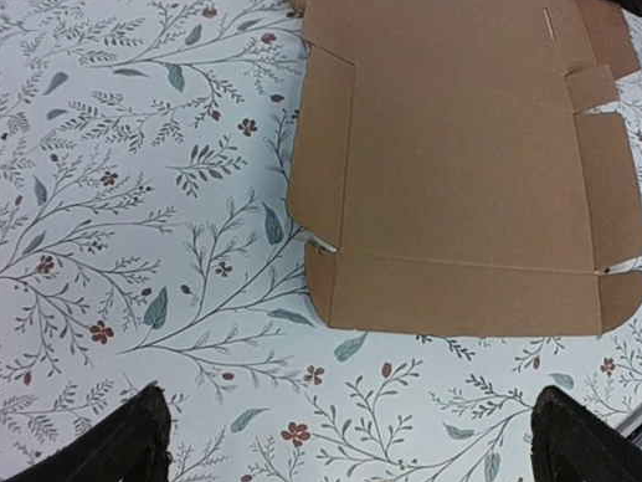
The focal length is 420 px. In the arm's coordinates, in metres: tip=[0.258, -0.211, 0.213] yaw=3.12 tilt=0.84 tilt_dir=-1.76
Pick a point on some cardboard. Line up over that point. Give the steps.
Cardboard: at (473, 200)
Going straight down, the gripper lands at: (297, 382)
Offset right in the image ~ 0.148 m
Offset up in the image ~ 0.151 m
Image right, in the arm's axes = (cos(yaw), sin(yaw)) = (cos(3.12), sin(3.12)) = (-1.000, 0.022)
Image up, in the arm's axes = (-sin(yaw), cos(yaw)) = (-0.022, -1.000)
Move = offset right * image right + offset up * image up = 0.148 * (-1.000, 0.022) + 0.151 * (-0.022, -1.000) = (-0.151, -0.148) m
Goal = tip + move = (0.258, -0.211) + (-0.151, -0.148) = (0.107, -0.359) m
Distance to move = sqrt((-0.151)**2 + (-0.148)**2) = 0.211 m
Lined up before the move (within 0.02 m)? 0.211 >= 0.02, so no
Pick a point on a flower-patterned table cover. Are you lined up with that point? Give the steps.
Flower-patterned table cover: at (128, 78)
Going straight down, the gripper lands at: (297, 382)
Offset right in the image ~ -0.177 m
Offset up in the image ~ 0.254 m
Image right, in the arm's axes = (cos(yaw), sin(yaw)) = (cos(3.12), sin(3.12)) = (-1.000, 0.022)
Image up, in the arm's axes = (-sin(yaw), cos(yaw)) = (-0.022, -1.000)
Move = offset right * image right + offset up * image up = -0.177 * (-1.000, 0.022) + 0.254 * (-0.022, -1.000) = (0.171, -0.258) m
Goal = tip + move = (0.258, -0.211) + (0.171, -0.258) = (0.429, -0.469) m
Distance to move = sqrt(0.171**2 + (-0.258)**2) = 0.310 m
Lined up (within 0.02 m)? 0.310 >= 0.02, so no
